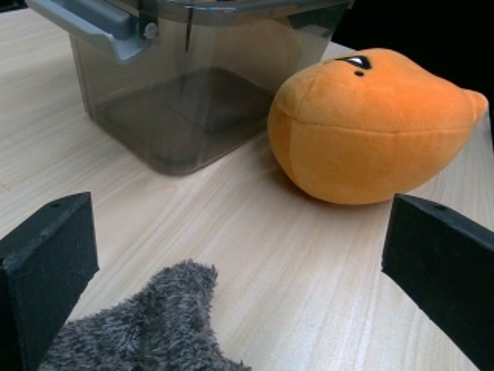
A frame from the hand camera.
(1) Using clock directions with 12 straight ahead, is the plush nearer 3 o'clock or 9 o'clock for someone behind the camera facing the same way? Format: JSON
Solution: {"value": "3 o'clock"}
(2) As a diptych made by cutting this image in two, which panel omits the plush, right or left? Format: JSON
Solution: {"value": "left"}
